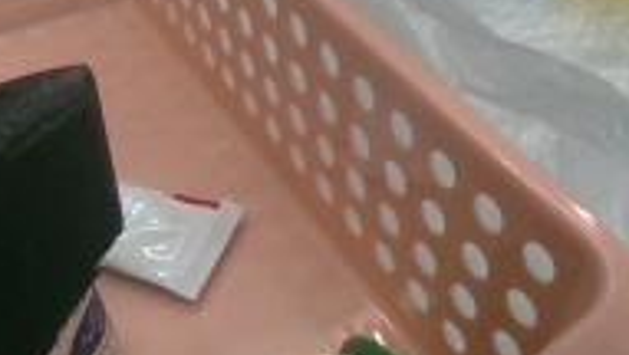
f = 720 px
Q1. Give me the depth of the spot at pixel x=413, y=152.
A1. About 16.3 cm

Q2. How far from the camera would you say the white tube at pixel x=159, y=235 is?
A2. About 22.1 cm

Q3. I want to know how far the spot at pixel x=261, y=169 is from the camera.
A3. About 24.6 cm

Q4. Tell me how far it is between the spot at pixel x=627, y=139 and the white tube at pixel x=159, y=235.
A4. About 16.6 cm

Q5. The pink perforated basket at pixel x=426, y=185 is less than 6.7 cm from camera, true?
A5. Nope

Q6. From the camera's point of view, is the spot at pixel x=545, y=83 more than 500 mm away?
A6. Nope

